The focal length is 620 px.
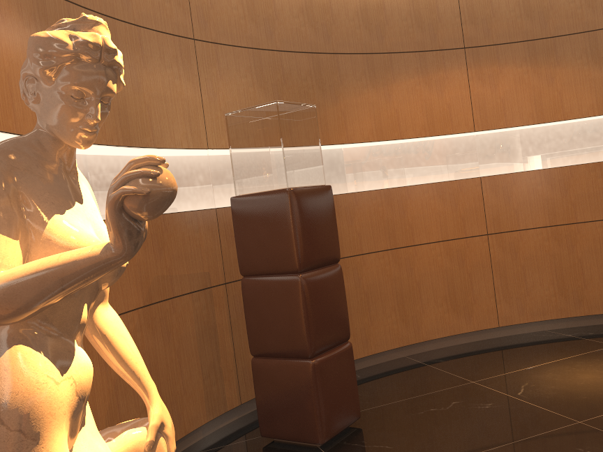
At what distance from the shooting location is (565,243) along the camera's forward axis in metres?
5.49

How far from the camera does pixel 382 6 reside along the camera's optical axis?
524 cm

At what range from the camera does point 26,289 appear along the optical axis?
1047 millimetres

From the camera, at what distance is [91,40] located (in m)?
1.24

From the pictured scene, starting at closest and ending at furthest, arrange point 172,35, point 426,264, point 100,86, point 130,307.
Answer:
point 100,86 < point 130,307 < point 172,35 < point 426,264

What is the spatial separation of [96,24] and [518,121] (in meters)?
4.84

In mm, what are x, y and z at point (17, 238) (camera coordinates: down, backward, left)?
(22, -1148, 523)

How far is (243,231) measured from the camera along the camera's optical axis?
367 cm

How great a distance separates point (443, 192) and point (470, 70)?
1120 millimetres

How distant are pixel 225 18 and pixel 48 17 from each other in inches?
62.9

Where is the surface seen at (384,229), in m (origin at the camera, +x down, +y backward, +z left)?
(0.03, -5.21, -0.70)

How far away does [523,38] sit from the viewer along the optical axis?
5.45m

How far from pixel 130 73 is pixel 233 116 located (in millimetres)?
649

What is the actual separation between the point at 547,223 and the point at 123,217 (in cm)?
512

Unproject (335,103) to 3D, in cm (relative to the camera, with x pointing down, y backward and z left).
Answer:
(-100, -502, -28)

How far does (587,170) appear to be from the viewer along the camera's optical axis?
545cm

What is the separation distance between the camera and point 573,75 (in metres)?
5.42

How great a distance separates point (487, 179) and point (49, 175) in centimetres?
474

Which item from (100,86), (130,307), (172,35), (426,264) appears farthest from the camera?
(426,264)

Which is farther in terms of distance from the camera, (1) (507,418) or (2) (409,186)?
(2) (409,186)

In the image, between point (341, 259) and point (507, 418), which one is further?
point (341, 259)

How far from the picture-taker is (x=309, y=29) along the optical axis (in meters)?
4.92

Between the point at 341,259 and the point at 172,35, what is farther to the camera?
the point at 341,259
